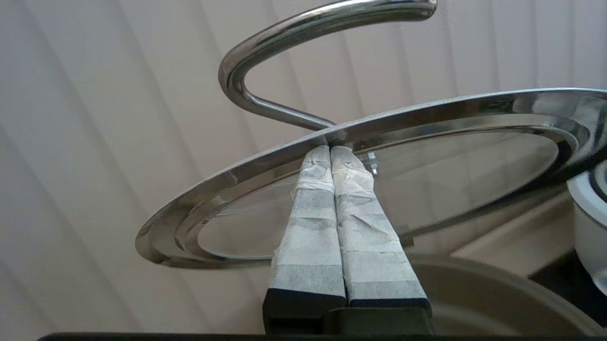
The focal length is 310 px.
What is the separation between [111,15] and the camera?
309mm

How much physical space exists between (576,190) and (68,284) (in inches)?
24.87

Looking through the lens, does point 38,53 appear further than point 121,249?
No

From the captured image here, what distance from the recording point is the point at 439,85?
17.02 inches

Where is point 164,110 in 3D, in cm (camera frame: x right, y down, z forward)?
(-15.7, -7.4, 35.0)

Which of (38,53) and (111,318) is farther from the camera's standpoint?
(111,318)

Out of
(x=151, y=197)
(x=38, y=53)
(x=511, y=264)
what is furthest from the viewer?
(x=511, y=264)

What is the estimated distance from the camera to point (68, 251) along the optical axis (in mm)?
367

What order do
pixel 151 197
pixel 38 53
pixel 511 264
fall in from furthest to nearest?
pixel 511 264
pixel 151 197
pixel 38 53

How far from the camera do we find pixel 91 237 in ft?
1.219

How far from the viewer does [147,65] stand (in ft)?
1.083

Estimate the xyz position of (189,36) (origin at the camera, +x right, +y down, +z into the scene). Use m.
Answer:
(-0.123, -0.149, 0.332)

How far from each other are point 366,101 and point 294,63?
0.109 meters

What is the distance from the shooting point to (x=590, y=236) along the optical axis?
14.18 inches

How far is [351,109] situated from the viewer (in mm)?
408

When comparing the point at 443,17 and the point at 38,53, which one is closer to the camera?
the point at 38,53

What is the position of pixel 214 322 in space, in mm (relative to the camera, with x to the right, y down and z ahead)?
(-129, 213, 446)

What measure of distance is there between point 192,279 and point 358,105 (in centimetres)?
32.7

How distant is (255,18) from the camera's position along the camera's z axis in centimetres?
34.3

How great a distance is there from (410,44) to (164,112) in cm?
31.8

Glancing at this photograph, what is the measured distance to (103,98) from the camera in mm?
329

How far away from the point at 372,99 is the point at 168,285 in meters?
0.372

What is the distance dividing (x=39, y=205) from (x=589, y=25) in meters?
0.779
